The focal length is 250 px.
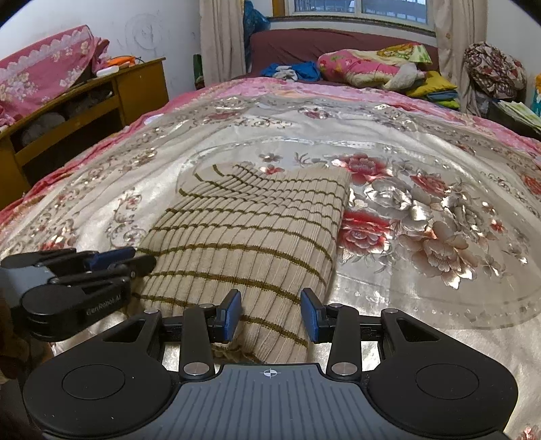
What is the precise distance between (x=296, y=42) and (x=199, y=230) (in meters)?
2.14

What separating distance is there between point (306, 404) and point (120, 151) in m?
0.73

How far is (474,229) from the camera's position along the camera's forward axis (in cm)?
29.7

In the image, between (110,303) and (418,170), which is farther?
(418,170)

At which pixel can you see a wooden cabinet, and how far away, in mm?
[84, 101], 859 mm

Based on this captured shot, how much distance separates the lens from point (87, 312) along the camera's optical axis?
0.398ft

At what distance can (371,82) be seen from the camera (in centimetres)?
126.6

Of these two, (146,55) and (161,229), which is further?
(146,55)

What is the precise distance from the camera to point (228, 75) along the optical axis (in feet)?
6.24

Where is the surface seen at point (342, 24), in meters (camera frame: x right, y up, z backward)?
(0.584, 1.734, -1.489)

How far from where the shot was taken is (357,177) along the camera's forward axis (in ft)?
1.30

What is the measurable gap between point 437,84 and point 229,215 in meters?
1.77

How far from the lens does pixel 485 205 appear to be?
1.117 feet

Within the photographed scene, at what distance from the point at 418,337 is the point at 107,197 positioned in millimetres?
498

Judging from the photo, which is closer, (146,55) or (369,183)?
(369,183)

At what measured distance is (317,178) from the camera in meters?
0.30

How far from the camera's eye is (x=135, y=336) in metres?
0.07

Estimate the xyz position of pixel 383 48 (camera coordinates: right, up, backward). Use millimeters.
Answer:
(848, 1410, -1388)
